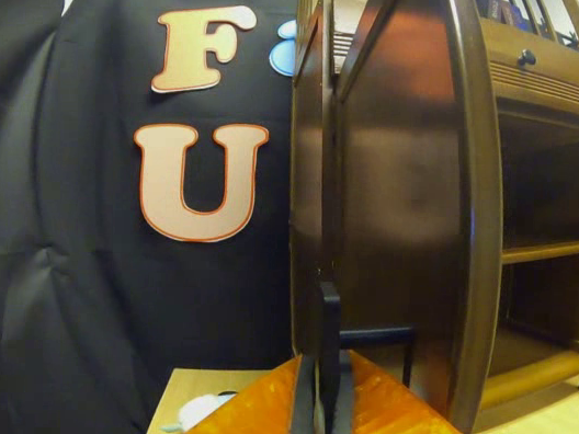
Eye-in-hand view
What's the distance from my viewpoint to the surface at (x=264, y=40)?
The camera is 32 inches from the surface at (x=264, y=40).
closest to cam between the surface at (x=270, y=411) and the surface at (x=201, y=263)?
I'd say the surface at (x=270, y=411).
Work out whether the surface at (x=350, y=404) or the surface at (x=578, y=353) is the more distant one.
The surface at (x=578, y=353) sits farther back.
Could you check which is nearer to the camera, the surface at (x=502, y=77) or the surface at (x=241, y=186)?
Looks like the surface at (x=502, y=77).
